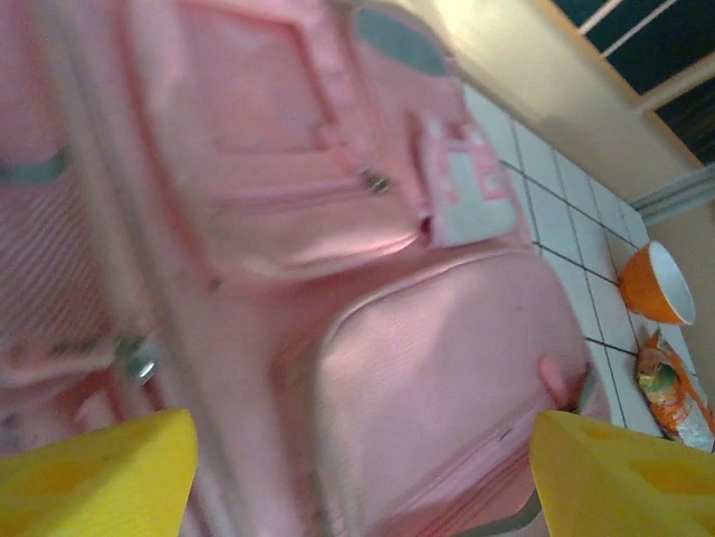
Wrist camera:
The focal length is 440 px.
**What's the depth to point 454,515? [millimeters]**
It's roughly 189 millimeters from the lens.

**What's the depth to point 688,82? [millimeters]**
It's roughly 599 millimeters from the lens.

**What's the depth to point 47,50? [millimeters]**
It's roughly 160 millimeters from the lens.

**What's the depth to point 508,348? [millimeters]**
It's roughly 241 millimeters from the lens.

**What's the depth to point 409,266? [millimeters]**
It's roughly 214 millimeters from the lens.

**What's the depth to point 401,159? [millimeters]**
It's roughly 246 millimeters from the lens.

